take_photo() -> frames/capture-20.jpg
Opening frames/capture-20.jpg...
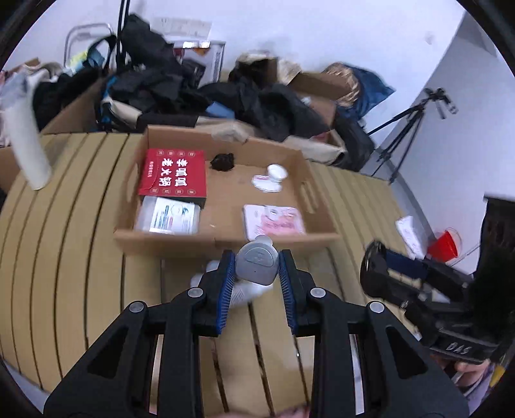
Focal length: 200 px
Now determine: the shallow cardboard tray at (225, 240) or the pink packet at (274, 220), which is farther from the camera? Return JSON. {"estimate": "pink packet"}
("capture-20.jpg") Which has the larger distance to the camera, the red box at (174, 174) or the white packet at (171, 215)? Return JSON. {"estimate": "red box"}
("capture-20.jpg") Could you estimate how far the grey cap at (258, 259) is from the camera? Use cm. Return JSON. {"estimate_cm": 11.5}
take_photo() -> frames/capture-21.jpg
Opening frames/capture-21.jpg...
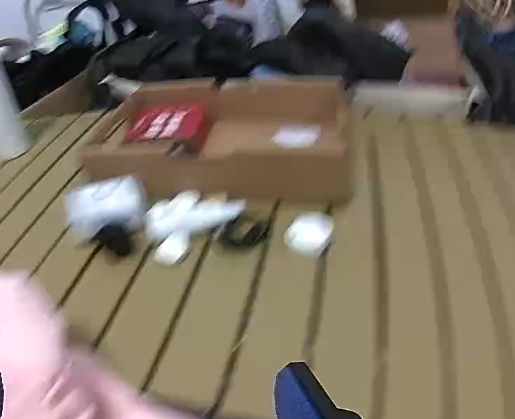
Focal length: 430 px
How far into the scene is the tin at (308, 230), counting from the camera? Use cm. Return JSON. {"estimate_cm": 42.0}
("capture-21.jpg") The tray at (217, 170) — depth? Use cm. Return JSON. {"estimate_cm": 46.7}
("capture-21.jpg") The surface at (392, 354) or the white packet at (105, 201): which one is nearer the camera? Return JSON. {"estimate": "surface at (392, 354)"}
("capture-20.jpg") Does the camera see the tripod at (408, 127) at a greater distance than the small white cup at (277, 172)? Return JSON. {"estimate": true}
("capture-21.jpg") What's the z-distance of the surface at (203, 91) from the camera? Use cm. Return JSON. {"estimate_cm": 63.2}
